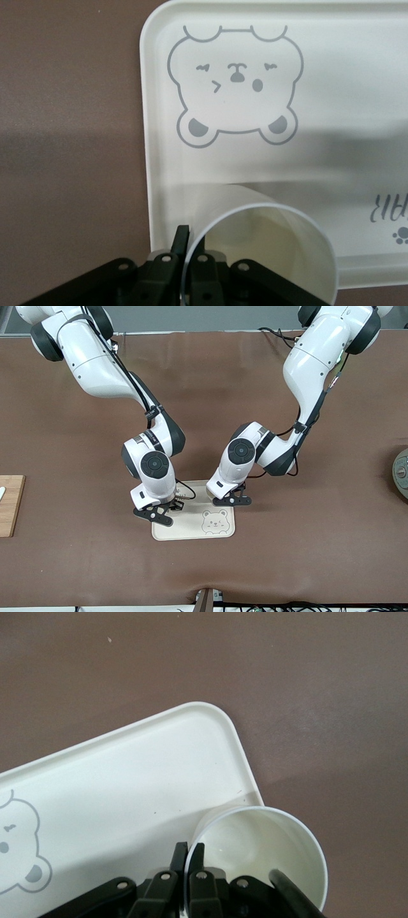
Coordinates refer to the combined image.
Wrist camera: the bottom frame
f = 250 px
The surface at (315, 871) or the tray @ (128, 784), which one's closer? Answer: surface at (315, 871)
Guess how far the surface at (328, 745) is from the lens. (in centimeters) Digits only. Answer: 21.9
Tell me the distance from the camera to the surface at (159, 661). (in centimeters) Digits only. Answer: 22.0
What's the range from the camera to the surface at (39, 670) (centimeters)? Digits only. Answer: 21.9
Relative to the camera, is the surface at (124, 905) farther off than the surface at (273, 709)? True or false? Answer: False
